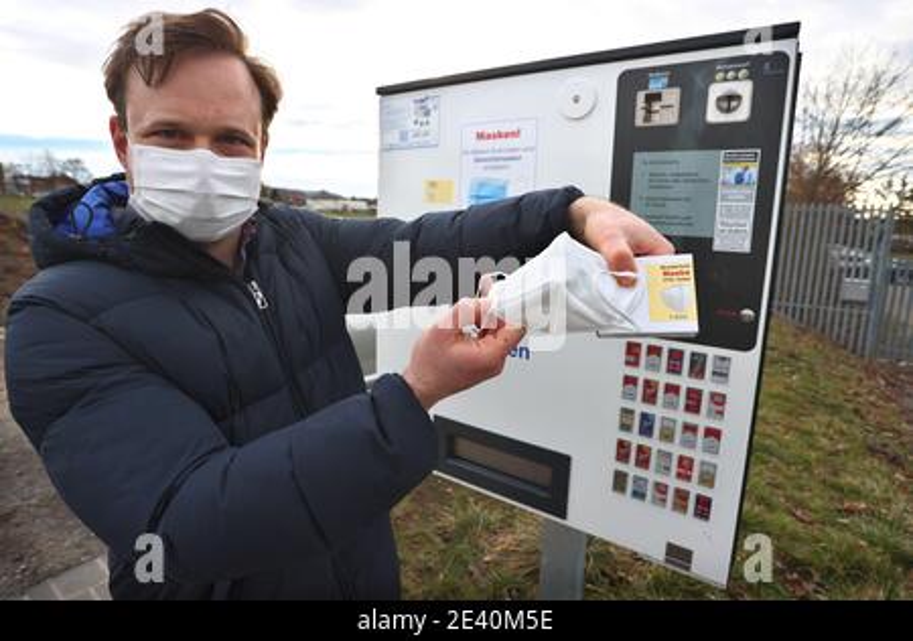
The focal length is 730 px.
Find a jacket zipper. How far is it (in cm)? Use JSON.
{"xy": [295, 400], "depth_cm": 92.8}
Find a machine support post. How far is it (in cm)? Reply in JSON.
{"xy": [563, 562], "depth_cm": 136.4}
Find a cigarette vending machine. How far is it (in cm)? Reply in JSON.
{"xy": [601, 390], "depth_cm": 117.7}
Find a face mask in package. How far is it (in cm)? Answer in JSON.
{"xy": [597, 295], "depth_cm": 78.7}
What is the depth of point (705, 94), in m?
1.014
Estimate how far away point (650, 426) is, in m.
1.134
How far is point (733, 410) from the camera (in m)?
1.056
